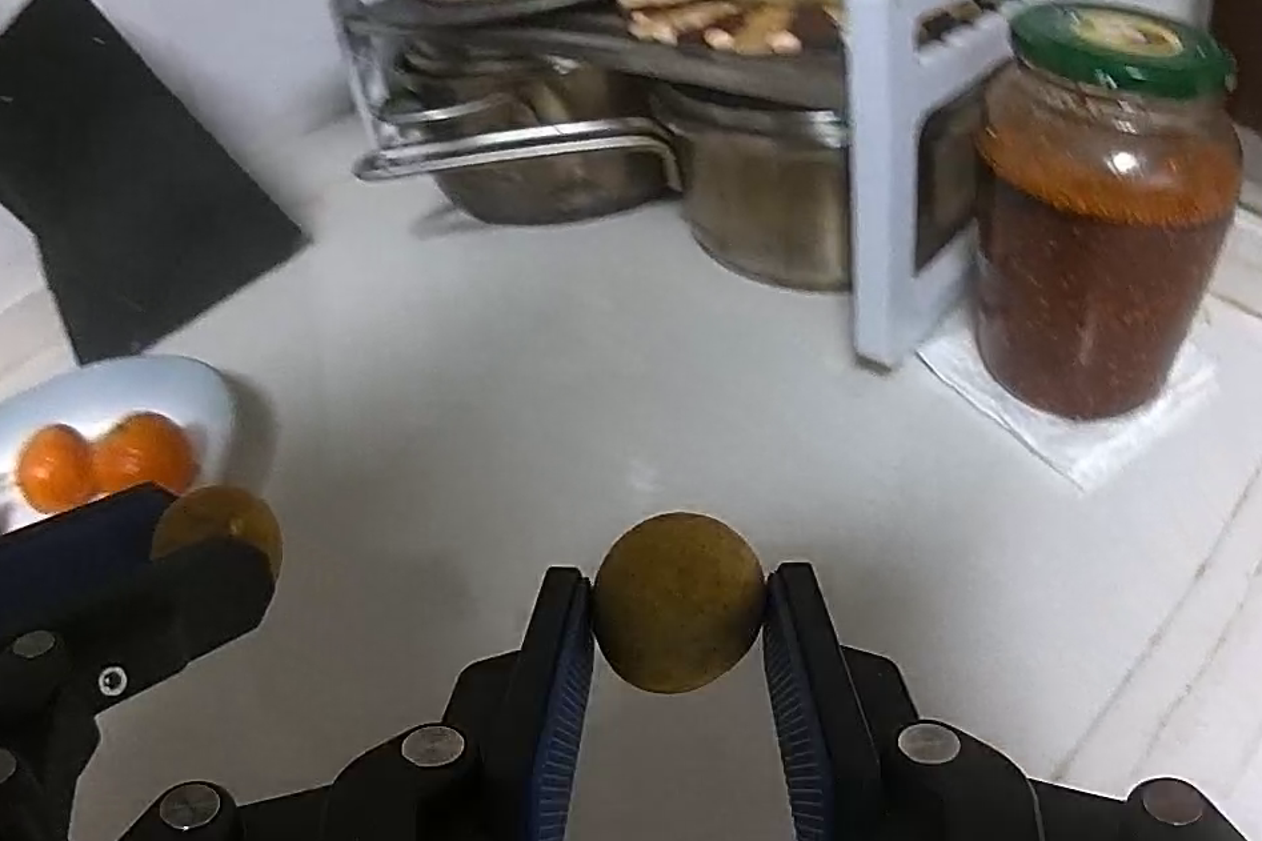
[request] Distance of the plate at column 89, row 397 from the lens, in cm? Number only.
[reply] 37.5
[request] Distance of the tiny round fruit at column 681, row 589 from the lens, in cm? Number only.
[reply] 11.2
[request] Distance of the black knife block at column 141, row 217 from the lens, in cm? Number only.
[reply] 40.0
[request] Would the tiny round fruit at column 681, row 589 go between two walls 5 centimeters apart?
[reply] Yes.
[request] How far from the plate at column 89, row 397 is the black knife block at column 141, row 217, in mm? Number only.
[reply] 108
